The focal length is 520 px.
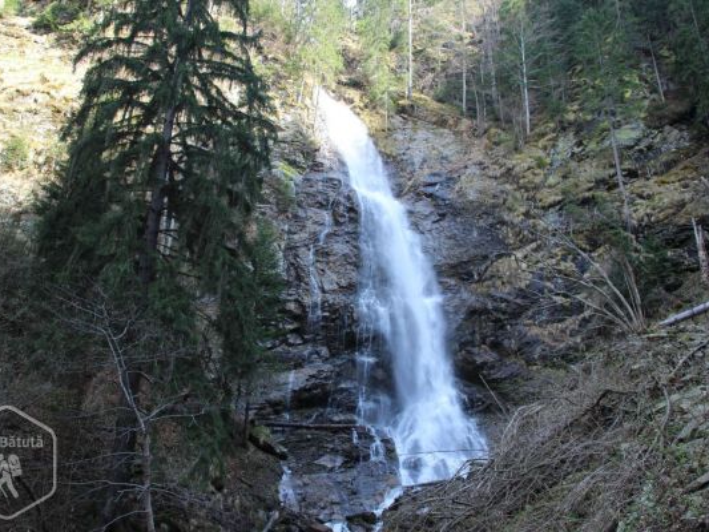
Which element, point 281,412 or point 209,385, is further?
point 281,412

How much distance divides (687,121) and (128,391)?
84.7 feet

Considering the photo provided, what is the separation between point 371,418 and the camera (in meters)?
16.9

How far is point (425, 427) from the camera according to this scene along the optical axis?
16538mm

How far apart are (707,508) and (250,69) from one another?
29.5 feet

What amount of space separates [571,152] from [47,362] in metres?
25.0

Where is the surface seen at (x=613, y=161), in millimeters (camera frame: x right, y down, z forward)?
(11783, -4748, 23860)

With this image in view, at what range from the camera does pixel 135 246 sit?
8.08m

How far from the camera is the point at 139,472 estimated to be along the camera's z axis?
9.18m

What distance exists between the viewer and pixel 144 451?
5870 mm

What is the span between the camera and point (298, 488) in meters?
13.4

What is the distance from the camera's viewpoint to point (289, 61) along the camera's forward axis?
31.4 meters

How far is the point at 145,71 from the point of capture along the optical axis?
8.48m

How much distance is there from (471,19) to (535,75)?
1026 cm

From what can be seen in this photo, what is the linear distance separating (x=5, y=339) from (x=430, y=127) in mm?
27936

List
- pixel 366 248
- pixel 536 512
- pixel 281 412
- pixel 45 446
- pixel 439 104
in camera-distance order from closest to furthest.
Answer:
1. pixel 536 512
2. pixel 45 446
3. pixel 281 412
4. pixel 366 248
5. pixel 439 104

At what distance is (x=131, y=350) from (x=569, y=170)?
75.1ft

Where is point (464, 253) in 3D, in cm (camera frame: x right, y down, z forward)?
(483, -55, 2285)

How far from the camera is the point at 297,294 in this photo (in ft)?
62.8

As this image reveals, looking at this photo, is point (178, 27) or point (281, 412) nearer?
point (178, 27)

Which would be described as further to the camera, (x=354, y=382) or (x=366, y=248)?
(x=366, y=248)

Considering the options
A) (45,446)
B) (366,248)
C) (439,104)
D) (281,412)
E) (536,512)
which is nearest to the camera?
(536,512)

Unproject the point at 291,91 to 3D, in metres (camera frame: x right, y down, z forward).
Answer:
(-3.76, -10.50, 31.08)
